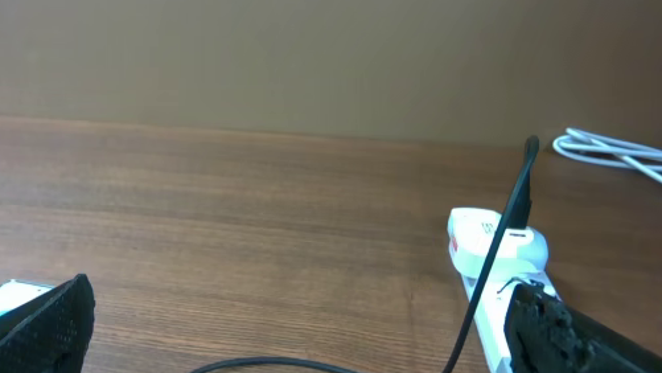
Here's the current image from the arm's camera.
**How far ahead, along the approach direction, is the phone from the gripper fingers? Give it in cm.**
18.0 centimetres

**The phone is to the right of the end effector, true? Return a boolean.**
false

